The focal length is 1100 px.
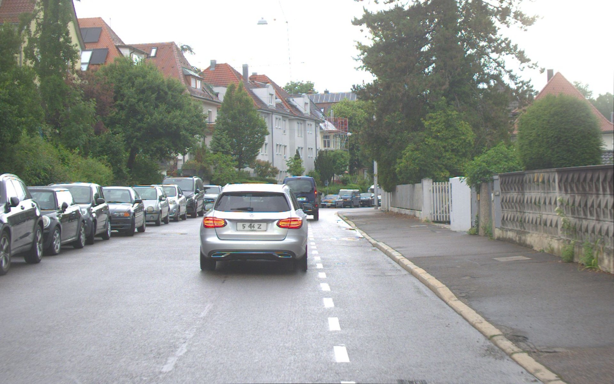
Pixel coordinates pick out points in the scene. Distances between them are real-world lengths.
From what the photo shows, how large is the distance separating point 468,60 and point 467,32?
3.10m

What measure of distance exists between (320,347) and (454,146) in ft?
107

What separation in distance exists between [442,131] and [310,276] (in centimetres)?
2588

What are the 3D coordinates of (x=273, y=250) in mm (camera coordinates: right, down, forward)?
(-486, 947, 16784)

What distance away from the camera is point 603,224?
16058 millimetres

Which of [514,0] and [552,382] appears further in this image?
[514,0]

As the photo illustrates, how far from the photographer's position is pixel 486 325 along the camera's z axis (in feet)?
37.3

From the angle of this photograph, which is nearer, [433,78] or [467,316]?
[467,316]

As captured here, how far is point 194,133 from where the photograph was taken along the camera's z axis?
210 ft

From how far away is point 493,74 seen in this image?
4543 centimetres

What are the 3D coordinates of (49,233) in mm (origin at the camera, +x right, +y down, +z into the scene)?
(-4757, 830, 20410)

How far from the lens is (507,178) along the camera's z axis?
933 inches

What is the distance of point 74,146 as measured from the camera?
151 ft

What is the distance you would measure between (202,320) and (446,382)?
414 cm

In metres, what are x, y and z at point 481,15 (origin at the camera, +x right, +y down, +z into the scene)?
(7.46, -7.24, 46.26)

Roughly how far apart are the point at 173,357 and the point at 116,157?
44107 mm

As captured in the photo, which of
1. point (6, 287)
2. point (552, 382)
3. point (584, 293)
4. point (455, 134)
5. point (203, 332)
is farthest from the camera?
point (455, 134)

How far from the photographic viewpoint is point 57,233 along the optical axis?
2229 cm

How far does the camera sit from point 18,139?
32357mm

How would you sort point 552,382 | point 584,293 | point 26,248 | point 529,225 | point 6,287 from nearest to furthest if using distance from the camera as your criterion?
1. point 552,382
2. point 584,293
3. point 6,287
4. point 26,248
5. point 529,225

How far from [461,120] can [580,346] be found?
33.2 meters

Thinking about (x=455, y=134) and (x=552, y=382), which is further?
(x=455, y=134)

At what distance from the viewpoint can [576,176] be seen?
1770 centimetres
